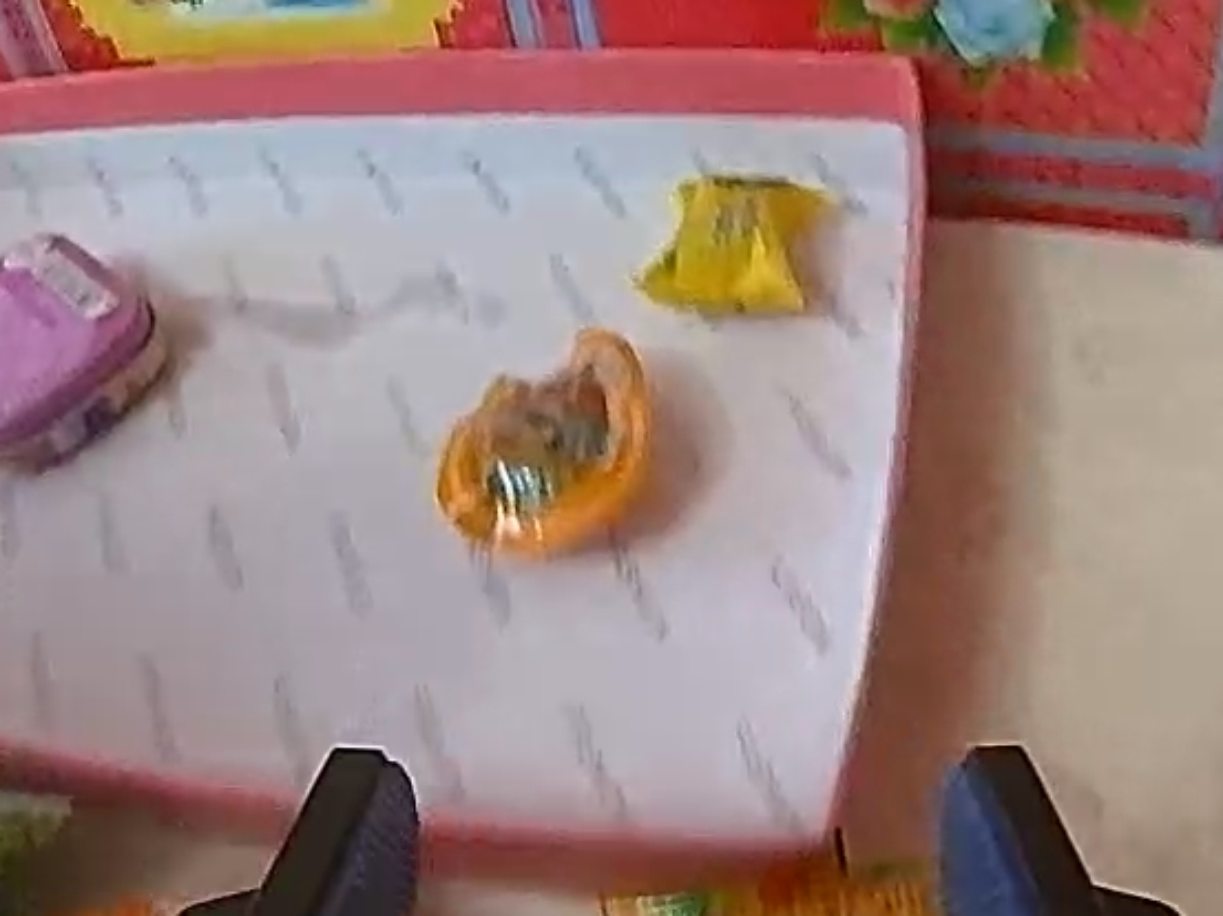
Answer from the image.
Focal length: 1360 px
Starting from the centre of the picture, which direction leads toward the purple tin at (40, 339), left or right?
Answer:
left
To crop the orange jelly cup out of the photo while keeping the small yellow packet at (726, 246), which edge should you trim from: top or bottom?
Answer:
bottom
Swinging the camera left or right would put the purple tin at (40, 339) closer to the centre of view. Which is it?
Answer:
left
